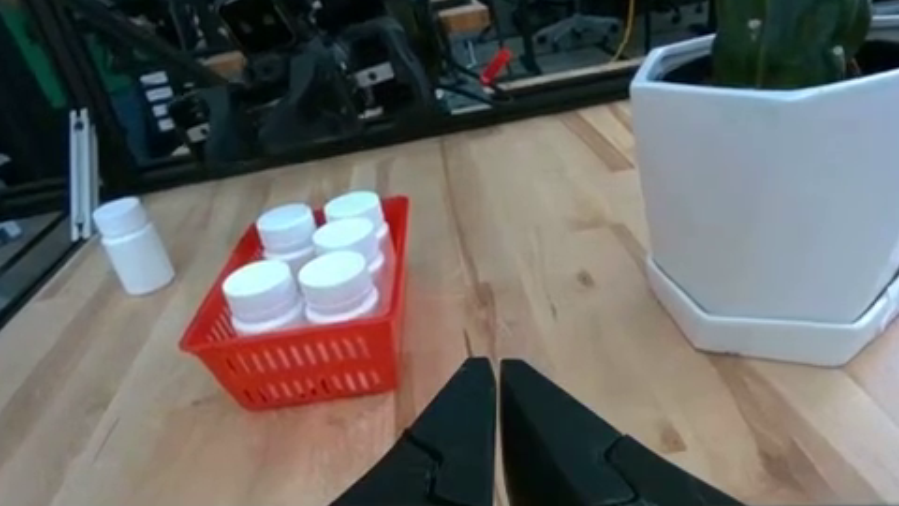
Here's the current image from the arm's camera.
<question>I'd like the distance from the camera to the basket. In metres, please. Roughly is fine. Just the number.</question>
<answer>0.31</answer>
<question>If you measured the bottle at <130, 240> with a tape, what would you get along its longest side? In metres, please. Roughly is fine. Just the number.</question>
<answer>0.08</answer>
<question>depth of the white hexagonal pot
In metres, please. Roughly is fine. Just the number.</question>
<answer>0.25</answer>
